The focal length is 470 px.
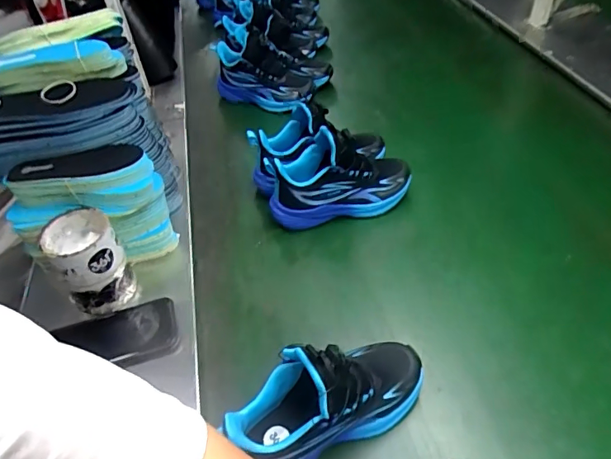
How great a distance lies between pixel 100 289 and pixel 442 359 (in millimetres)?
437

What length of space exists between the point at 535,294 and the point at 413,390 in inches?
9.81

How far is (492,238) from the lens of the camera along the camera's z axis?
704 millimetres

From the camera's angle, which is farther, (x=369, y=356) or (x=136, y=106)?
(x=136, y=106)

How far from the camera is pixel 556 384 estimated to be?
530 mm

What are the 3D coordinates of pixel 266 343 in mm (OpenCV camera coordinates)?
(-48, 139, 576)

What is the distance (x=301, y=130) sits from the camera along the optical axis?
2.488ft

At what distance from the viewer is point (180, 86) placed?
105.5 cm

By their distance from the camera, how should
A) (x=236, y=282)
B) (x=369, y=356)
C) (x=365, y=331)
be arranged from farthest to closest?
(x=236, y=282) > (x=365, y=331) > (x=369, y=356)

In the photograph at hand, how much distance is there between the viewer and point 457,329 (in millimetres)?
597

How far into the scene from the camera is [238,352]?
0.56 m

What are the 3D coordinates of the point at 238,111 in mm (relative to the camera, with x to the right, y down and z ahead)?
(-148, -259, 1033)

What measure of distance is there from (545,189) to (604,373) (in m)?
0.32

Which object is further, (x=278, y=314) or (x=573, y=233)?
(x=573, y=233)

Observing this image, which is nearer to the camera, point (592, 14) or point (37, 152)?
point (37, 152)

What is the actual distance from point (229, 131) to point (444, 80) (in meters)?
0.48

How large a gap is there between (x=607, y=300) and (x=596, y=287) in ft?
0.07

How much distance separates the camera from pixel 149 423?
0.27 metres

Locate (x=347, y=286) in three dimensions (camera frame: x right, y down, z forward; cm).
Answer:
(5.7, 7.8, 64.6)

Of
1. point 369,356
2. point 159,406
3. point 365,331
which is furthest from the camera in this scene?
point 365,331

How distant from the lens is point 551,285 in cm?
63.8

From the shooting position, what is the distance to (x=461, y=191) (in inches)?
30.40

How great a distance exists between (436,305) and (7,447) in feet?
1.68
